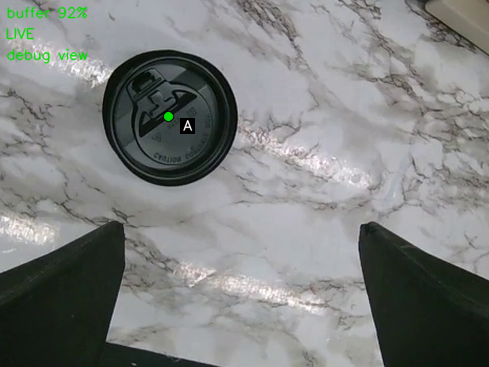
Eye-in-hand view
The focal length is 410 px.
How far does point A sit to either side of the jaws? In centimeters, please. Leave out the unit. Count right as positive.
-5.9
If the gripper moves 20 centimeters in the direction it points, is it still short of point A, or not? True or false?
False
